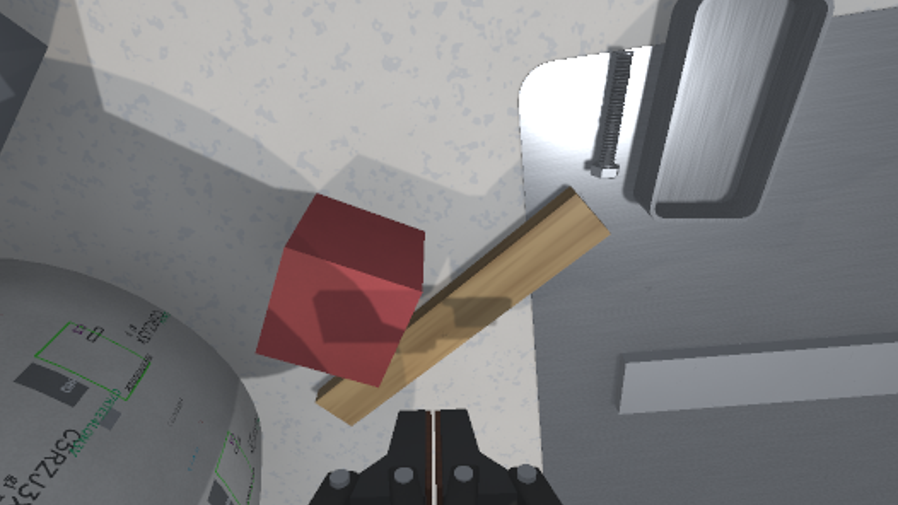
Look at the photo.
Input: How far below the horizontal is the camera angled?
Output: 61 deg
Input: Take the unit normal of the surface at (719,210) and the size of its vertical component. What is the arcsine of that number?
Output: 3 deg
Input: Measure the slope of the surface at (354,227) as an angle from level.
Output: 90 deg
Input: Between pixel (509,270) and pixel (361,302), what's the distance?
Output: 5.6 cm
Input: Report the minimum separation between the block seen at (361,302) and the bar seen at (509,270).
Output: 0.5 cm
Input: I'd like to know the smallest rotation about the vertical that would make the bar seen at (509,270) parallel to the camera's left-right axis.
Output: 43 deg
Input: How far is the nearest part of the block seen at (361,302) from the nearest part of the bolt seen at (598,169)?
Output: 5.7 cm
